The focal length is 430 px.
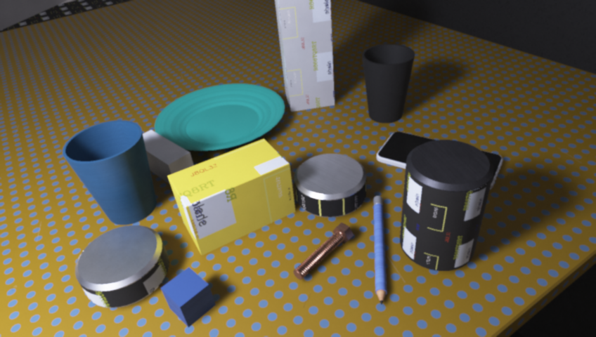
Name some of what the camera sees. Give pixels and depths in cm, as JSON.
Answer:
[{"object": "pen", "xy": [379, 249], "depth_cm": 43.4}, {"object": "plate", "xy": [220, 116], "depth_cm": 69.0}, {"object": "cup", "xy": [116, 173], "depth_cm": 45.8}, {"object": "can", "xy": [122, 266], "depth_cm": 41.3}]

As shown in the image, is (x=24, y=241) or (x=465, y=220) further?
(x=24, y=241)

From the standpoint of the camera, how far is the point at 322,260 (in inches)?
17.40

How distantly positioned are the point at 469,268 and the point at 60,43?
3.496ft

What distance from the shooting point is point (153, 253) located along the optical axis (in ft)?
1.39

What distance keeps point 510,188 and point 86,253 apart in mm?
472

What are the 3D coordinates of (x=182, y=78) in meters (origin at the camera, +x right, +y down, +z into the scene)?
(-0.224, -0.175, 0.830)

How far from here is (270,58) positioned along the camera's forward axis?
86.9cm

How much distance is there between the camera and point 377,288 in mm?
398

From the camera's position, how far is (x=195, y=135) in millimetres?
652

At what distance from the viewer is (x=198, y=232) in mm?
443

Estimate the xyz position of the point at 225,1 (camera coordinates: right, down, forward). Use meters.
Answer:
(-0.206, -0.479, 1.224)

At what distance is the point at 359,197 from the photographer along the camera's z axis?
48.5 cm

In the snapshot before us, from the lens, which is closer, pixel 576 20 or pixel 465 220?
pixel 465 220

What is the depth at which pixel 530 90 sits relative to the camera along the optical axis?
2.228 ft

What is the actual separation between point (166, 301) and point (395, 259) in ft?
0.75

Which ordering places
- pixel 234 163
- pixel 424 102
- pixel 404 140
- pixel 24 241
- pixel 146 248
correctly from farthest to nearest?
pixel 424 102
pixel 404 140
pixel 24 241
pixel 234 163
pixel 146 248

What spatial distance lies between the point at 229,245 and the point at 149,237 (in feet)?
0.28
